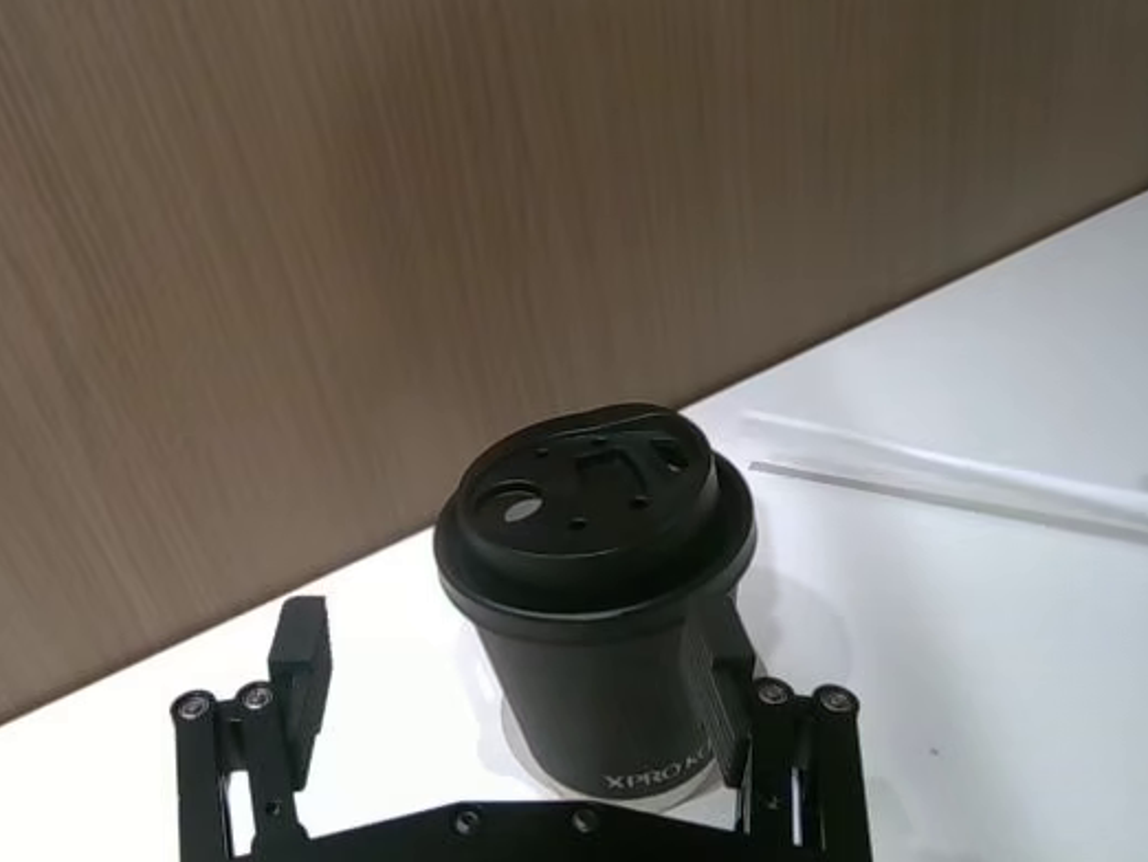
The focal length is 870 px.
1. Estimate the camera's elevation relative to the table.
8.9 inches.
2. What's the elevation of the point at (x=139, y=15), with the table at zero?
8.8 inches.
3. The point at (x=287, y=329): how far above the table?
4.0 inches.
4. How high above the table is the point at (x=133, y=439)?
3.0 inches.
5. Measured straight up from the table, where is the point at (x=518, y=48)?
7.3 inches.
